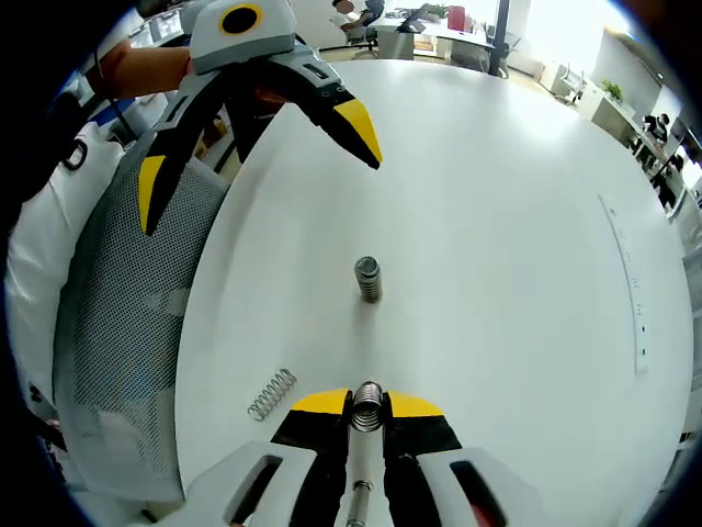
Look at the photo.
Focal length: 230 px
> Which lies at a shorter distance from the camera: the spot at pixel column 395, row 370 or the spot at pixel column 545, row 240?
spot at pixel column 395, row 370
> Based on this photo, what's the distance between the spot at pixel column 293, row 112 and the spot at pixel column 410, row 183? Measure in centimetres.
26.2
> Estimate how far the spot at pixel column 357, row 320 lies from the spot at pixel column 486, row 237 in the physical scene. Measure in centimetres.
14.5
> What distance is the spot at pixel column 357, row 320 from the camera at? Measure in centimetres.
18.3
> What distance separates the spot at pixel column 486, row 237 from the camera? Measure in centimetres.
19.9
